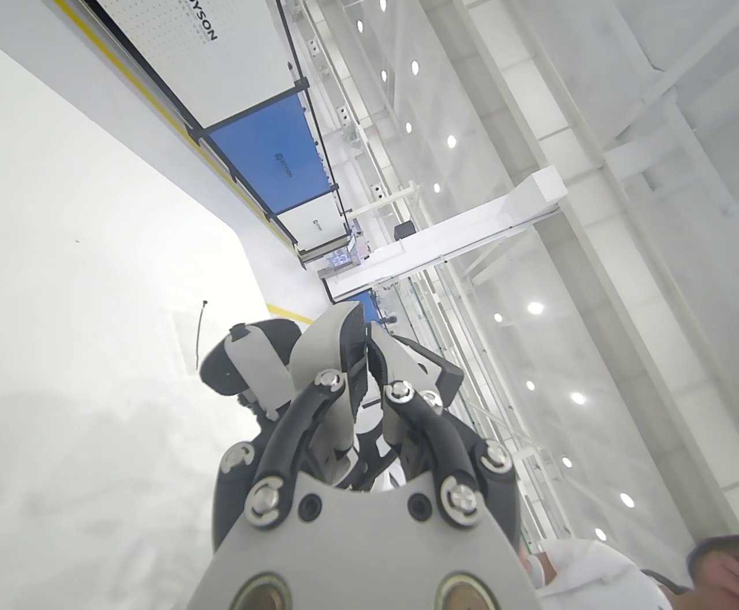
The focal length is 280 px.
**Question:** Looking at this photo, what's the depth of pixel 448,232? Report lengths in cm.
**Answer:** 278.1cm

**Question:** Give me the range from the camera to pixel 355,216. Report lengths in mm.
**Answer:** 4623mm

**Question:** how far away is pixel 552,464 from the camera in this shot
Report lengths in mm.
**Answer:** 4091mm

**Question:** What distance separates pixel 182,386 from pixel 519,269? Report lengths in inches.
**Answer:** 148.2in

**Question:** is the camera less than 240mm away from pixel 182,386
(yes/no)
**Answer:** no

